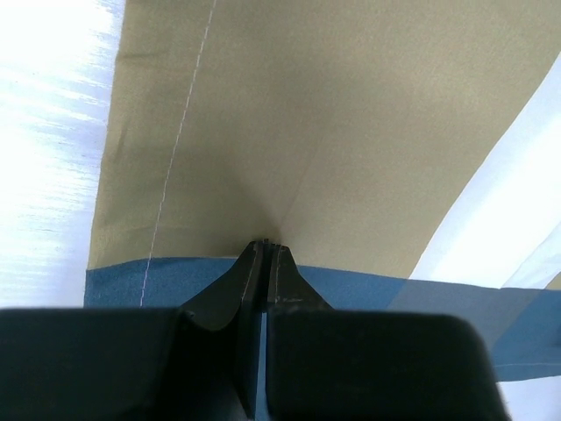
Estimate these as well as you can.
Query: Find the distance between pixel (428,146) and the cloth at (290,132). Reply in plain English.
Result: The distance from pixel (428,146) to the cloth at (290,132) is 6.1 cm.
Query: Find the distance between pixel (449,67) and pixel (530,317). Reply in plain English.
Result: The distance from pixel (449,67) to pixel (530,317) is 23.2 cm.
Query: Find the distance between pixel (353,270) and pixel (536,363). Reply in plain English.
Result: The distance from pixel (353,270) to pixel (536,363) is 27.7 cm.
Query: Find the distance between pixel (325,242) and pixel (333,37). Reply in plain English.
Result: The distance from pixel (325,242) to pixel (333,37) is 8.4 cm.
Query: Estimate the distance between the camera and the cloth at (290,132). Reply in plain English.
Result: In camera coordinates, the cloth at (290,132) has a depth of 12.1 cm.
Query: Give me the depth of pixel (428,146). Reply in plain English.
Result: The depth of pixel (428,146) is 14.1 cm.
Query: distance from camera to pixel (536,363)? Reply in plain English.
Result: Pixel (536,363) is at a depth of 32.1 cm.
Query: quick check: pixel (333,37) or pixel (325,242) closer to cam? Reply in plain English.
Result: Of pixel (325,242) and pixel (333,37), the one nearer the lens is pixel (333,37).
